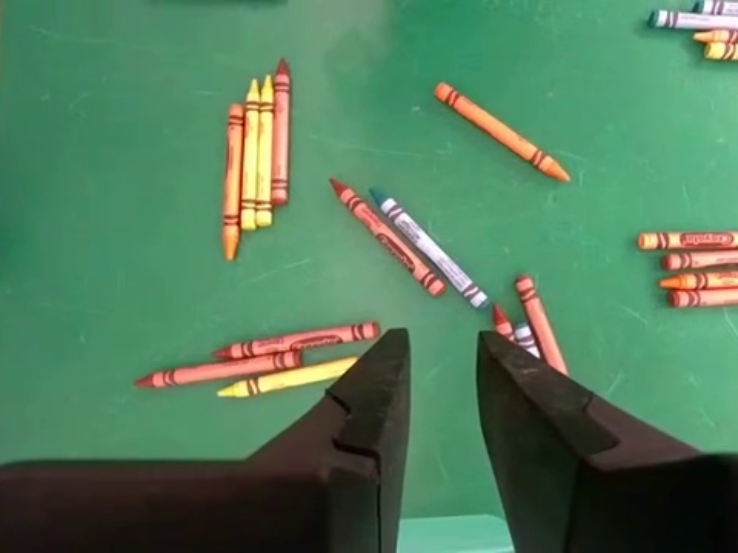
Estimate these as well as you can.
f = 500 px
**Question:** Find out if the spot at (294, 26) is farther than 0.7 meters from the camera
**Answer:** No.

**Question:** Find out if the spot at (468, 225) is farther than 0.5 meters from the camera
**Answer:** No.

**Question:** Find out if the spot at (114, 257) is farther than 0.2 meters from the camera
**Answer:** Yes.

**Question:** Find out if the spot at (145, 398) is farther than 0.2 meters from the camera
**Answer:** Yes.

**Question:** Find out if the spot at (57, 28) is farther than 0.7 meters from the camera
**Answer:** No.

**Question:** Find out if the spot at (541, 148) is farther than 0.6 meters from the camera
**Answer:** No.

